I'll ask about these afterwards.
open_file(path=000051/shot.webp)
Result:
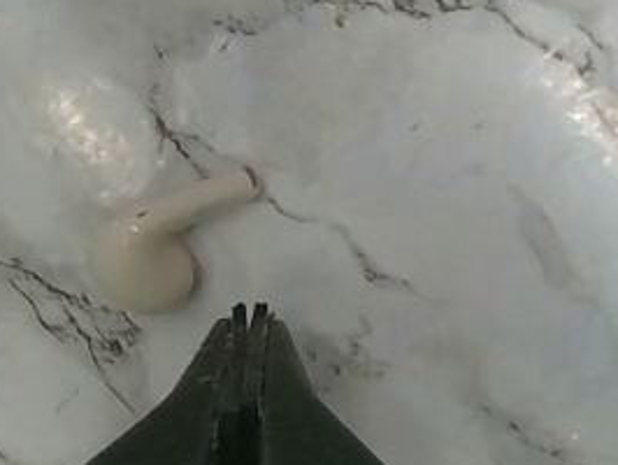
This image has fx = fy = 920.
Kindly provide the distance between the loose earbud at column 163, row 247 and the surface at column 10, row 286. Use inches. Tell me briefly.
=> Looks like 1.2 inches.
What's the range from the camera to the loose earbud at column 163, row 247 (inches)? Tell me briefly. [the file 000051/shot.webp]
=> Around 6.4 inches.
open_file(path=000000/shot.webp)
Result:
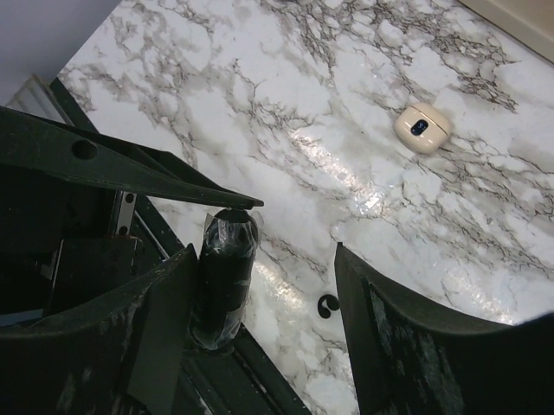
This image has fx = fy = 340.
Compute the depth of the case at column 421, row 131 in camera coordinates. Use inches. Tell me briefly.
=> 13.9 inches, roughly.
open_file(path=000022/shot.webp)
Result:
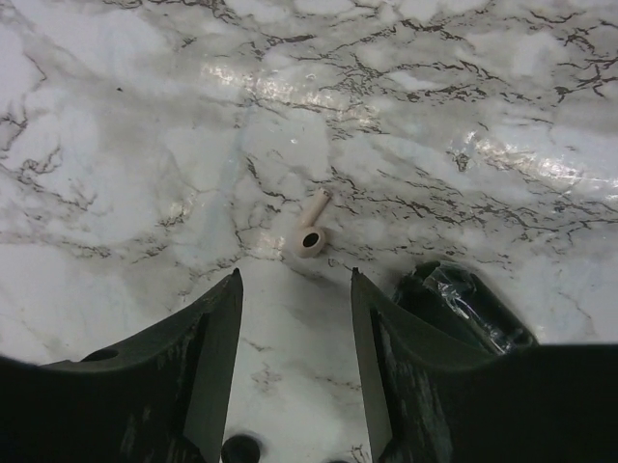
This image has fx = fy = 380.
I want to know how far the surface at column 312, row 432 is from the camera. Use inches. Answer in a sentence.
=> The surface at column 312, row 432 sits about 7.7 inches away.
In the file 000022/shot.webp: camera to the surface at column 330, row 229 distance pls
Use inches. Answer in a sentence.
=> It's 6.8 inches away.
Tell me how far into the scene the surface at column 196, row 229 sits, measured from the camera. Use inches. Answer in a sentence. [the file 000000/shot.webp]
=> I'd say 17.3 inches.
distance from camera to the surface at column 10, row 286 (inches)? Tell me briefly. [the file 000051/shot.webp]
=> Maybe 6.5 inches.
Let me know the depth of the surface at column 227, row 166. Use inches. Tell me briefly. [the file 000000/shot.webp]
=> Depth: 17.3 inches.
